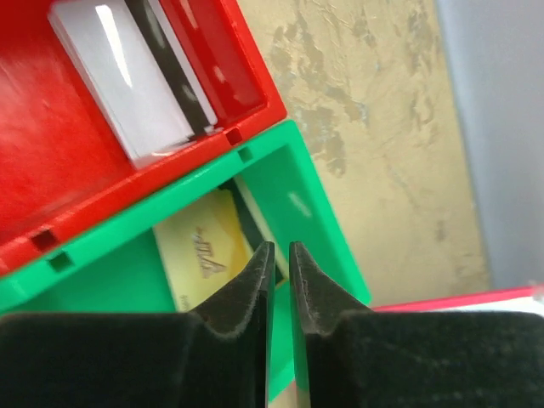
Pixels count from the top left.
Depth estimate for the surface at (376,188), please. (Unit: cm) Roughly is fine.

~33 centimetres

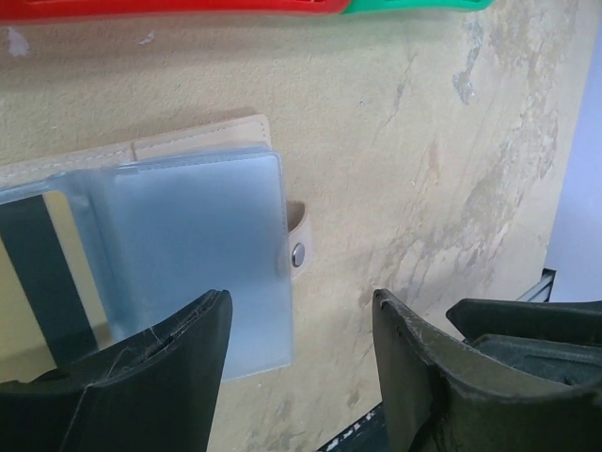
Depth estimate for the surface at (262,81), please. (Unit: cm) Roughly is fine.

~17 centimetres

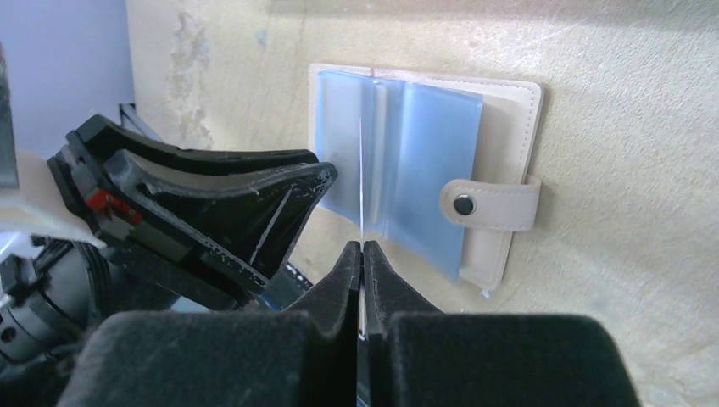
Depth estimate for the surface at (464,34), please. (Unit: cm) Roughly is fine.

~18 centimetres

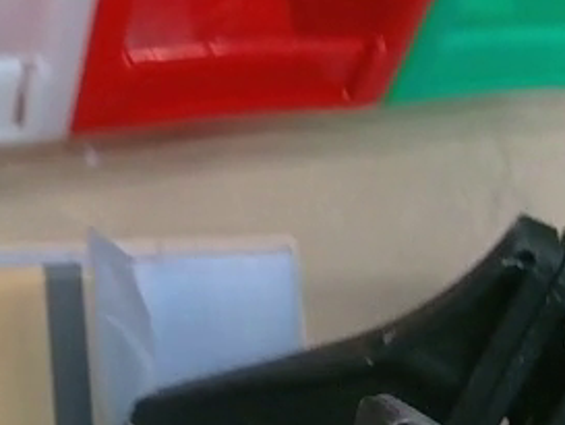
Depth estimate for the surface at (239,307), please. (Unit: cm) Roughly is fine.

~32 centimetres

